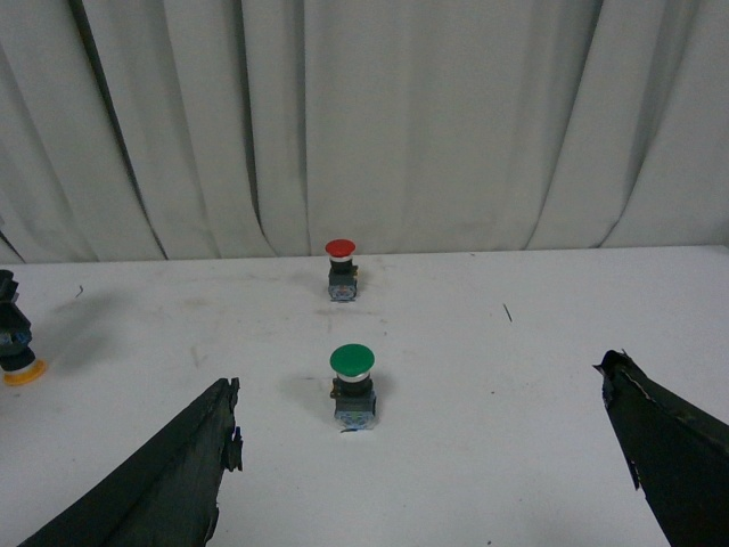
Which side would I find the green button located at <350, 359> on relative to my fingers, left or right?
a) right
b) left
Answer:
b)
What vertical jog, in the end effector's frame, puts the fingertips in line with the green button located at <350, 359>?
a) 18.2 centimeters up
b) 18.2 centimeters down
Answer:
b)
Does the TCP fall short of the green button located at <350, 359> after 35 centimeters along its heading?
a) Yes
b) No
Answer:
b)
